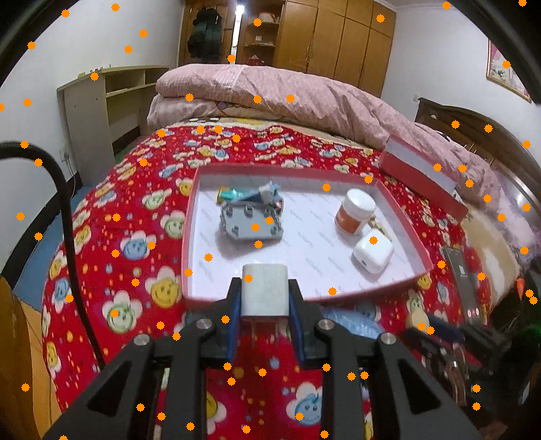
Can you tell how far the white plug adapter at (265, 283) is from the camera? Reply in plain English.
It's 0.104 meters away.

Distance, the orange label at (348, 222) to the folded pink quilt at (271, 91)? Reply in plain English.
Estimated: 0.624 meters.

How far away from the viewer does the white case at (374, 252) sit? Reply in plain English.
About 0.205 meters from the camera.

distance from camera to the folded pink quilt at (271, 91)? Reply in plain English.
0.619 meters, roughly.

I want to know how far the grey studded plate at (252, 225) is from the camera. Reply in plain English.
Close to 0.215 meters.

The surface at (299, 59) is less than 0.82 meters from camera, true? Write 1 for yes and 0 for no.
0

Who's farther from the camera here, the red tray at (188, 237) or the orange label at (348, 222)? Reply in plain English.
Probably the orange label.

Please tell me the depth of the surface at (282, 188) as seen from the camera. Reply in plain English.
0.282 meters or so.

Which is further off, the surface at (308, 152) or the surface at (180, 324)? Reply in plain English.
The surface at (308, 152) is more distant.

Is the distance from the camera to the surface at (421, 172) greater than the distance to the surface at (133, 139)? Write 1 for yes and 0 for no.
0

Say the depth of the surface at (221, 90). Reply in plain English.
About 0.582 meters.

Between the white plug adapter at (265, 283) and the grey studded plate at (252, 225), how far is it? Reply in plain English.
Estimated: 0.116 meters.

